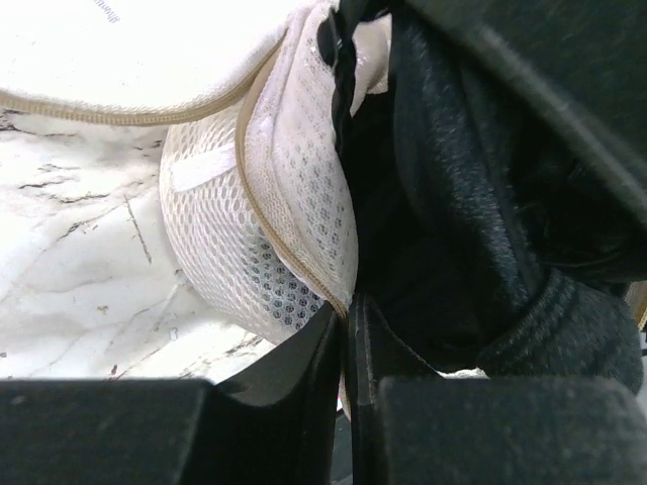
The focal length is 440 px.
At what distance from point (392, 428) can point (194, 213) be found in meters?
0.158

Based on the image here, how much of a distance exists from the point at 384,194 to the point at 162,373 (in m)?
0.144

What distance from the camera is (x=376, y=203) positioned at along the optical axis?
0.138m

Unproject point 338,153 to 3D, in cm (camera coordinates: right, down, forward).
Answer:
(0.5, -2.7, 13.1)

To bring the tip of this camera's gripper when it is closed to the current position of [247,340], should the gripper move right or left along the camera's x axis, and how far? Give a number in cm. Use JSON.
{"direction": "left", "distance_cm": 4.9}

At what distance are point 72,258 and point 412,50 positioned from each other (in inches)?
6.57

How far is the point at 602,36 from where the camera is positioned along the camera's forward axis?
5.7cm

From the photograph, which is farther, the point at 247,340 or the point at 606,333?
the point at 247,340

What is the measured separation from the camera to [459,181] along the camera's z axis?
0.090 metres

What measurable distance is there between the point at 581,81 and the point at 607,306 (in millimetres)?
67

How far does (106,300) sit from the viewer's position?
199mm

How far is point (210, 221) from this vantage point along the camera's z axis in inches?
6.77

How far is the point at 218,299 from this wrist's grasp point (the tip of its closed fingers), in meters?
0.064

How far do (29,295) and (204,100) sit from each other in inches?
4.06

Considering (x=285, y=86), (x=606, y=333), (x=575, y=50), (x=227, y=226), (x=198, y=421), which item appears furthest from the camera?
(x=227, y=226)

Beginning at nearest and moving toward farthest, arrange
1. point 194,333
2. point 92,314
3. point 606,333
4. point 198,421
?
point 198,421 → point 606,333 → point 92,314 → point 194,333

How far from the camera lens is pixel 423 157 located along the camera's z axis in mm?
93

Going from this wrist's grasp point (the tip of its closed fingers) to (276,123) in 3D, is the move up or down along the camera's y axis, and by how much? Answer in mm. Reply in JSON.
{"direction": "up", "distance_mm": 56}

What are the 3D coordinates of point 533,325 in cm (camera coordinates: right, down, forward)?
(4.8, 1.9, 9.5)

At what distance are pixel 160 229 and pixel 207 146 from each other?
5.8 cm

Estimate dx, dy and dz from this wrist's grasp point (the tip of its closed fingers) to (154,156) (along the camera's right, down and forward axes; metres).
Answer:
(-0.084, -0.059, 0.057)

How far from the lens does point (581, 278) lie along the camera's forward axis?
108 mm

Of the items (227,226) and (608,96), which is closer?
(608,96)

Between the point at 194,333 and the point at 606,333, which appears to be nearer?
the point at 606,333

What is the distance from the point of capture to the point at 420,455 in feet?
0.096

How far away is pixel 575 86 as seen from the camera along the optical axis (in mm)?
63

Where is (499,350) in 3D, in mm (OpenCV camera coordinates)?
(41, 25, 98)
